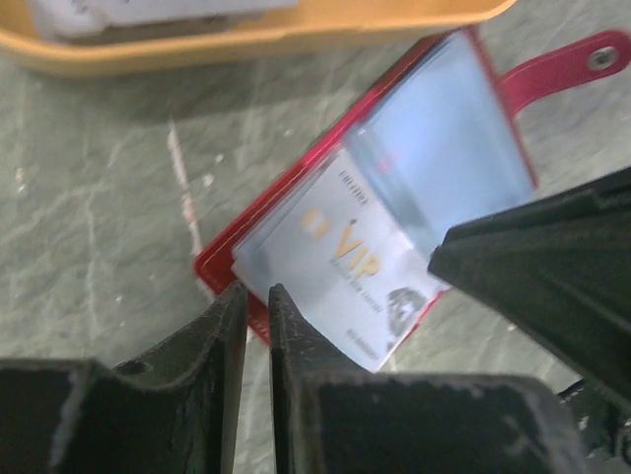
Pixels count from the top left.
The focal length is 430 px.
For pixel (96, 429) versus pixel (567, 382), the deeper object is pixel (567, 382).
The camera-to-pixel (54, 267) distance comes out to 130 millimeters.
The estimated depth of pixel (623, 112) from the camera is 272 millimeters.
